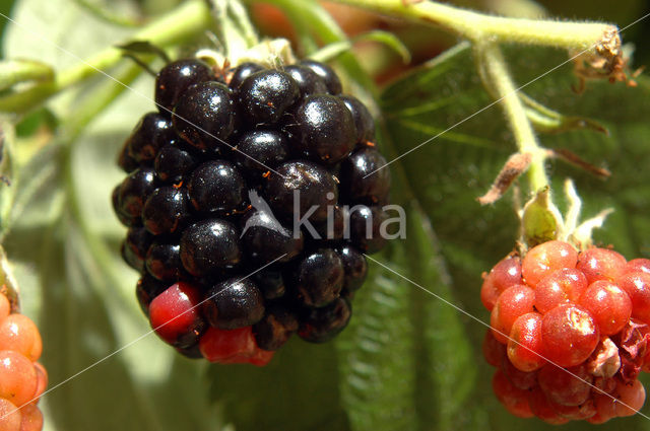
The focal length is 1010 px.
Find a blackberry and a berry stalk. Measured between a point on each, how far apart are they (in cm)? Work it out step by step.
Blackberry: at (250, 209), depth ≈ 7.2 cm
Berry stalk: at (514, 112), depth ≈ 7.9 cm
Difference across the image ≈ 2.1 cm
Depth difference = 7.9 - 7.2 = 0.7 cm
Total distance = sqrt(difference across the image^2 + depth difference^2) = sqrt(2.1^2 + 0.7^2) = 2.2 cm
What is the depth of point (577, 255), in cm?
7.2
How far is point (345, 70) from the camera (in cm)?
9.6
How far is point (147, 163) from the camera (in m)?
0.077
